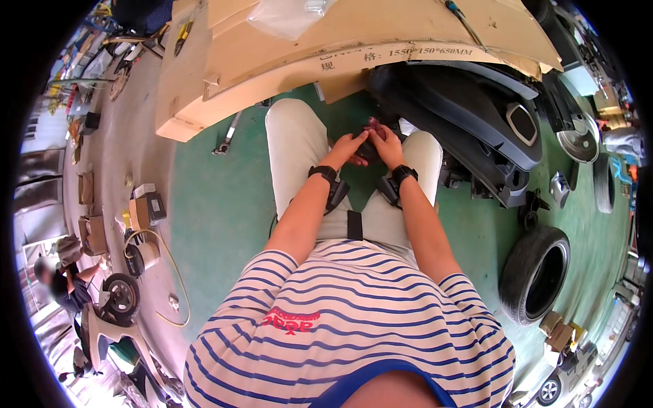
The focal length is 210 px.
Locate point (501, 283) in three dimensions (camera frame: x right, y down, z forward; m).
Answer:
(0.994, 0.383, 0.892)

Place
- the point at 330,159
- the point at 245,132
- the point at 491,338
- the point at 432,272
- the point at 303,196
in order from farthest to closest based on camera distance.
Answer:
the point at 245,132 > the point at 330,159 > the point at 303,196 > the point at 432,272 > the point at 491,338

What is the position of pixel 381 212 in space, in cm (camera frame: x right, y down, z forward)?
(10.9, -1.4, 46.7)

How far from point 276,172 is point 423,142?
394 millimetres

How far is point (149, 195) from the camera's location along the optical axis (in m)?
0.82

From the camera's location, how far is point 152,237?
3.301 ft

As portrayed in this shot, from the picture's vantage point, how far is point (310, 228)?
0.36 m

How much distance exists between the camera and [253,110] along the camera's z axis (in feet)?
2.76

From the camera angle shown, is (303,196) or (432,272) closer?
(432,272)

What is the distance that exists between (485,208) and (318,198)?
3.107ft

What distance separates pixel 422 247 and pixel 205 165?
1.01m

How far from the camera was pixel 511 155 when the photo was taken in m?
0.56

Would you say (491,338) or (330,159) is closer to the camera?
(491,338)

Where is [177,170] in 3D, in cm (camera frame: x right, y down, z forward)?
(-85.2, -26.6, 88.6)

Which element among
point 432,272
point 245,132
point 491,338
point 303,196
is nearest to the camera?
point 491,338

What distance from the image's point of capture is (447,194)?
83.1 centimetres

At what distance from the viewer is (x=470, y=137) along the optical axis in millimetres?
635

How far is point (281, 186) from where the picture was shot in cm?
47.1

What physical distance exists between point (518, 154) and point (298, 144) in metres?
0.80

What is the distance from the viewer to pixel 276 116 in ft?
1.46

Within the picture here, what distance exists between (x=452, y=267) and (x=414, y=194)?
0.597 feet

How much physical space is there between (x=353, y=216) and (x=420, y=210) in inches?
5.88
